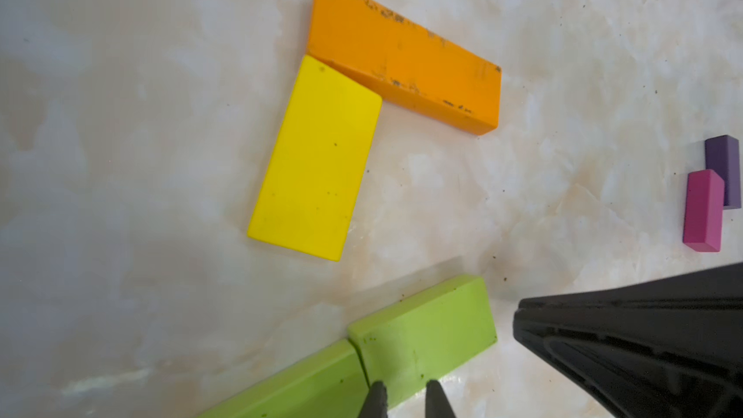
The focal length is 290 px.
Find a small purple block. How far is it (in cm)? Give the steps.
Location: (719, 146)
Edge pixels: (721, 136), (725, 209)
Size in the image = √((725 − 721)² + (209 − 136)²) = 73 px
Physical size ≈ 6.2 cm
Distance from the camera = focal length × physical size / size in the image = 290 × 6.2 / 73 = 24.6 cm
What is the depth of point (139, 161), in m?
0.088
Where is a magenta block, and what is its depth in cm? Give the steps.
Location: (705, 184)
Edge pixels: (701, 251), (706, 169)
Size in the image = √((706 − 701)² + (251 − 169)²) = 82 px
Physical size ≈ 6.4 cm
Distance from the camera = focal length × physical size / size in the image = 290 × 6.4 / 82 = 22.6 cm
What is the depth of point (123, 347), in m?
0.085
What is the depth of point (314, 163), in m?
0.097
